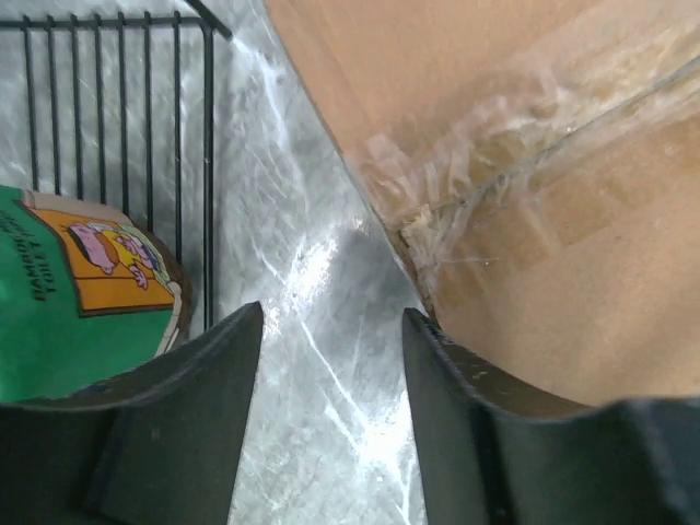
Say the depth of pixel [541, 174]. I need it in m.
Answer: About 0.116m.
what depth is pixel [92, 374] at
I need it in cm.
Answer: About 15.1cm.
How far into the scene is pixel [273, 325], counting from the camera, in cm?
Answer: About 23.9cm.
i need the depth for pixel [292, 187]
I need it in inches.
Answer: About 9.0in.
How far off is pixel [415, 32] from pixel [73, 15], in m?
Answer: About 0.215m.
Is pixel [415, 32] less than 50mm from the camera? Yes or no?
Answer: No.
